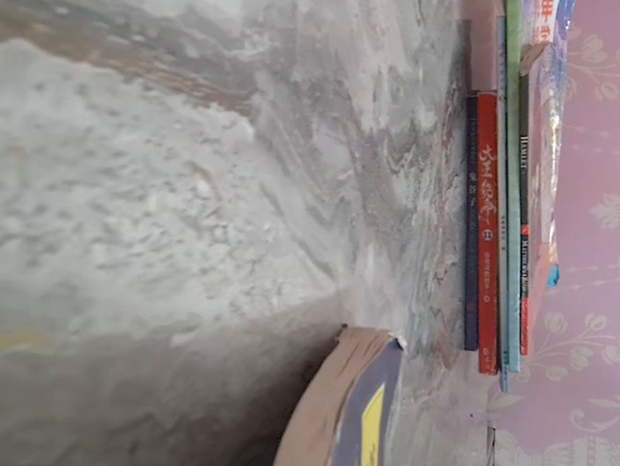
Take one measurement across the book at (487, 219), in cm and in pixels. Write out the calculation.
Real size ≈ 20.1 cm
Endpoints: (487, 92), (489, 374)
Apparent size = √((489 - 487)² + (374 - 92)²) = 282 px
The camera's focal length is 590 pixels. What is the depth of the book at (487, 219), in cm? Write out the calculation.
Depth = focal length × real size / apparent size = 590 × 20.1 / 282 = 42.1 cm
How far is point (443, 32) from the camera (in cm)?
34.8
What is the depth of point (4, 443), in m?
0.08
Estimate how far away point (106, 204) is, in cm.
9.8
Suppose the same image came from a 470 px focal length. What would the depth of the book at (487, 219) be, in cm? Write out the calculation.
Depth = focal length × real size / apparent size = 470 × 20.1 / 282 = 33.5 cm
